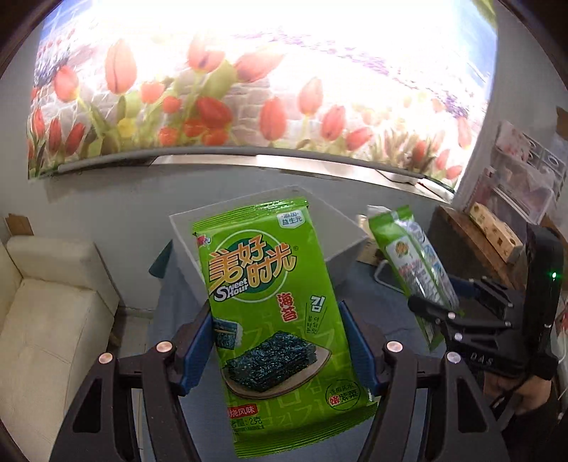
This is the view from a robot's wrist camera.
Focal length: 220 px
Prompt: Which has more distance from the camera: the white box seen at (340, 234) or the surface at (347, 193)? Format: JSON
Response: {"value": "surface at (347, 193)"}

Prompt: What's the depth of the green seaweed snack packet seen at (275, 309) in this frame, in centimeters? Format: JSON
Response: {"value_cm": 10.1}

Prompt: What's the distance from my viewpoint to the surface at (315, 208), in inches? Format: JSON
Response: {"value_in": 18.2}

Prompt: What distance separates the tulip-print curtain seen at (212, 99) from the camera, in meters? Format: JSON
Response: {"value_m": 0.361}

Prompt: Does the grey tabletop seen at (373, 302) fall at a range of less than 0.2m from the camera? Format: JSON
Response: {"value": false}

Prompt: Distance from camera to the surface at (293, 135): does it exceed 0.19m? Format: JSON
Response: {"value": true}

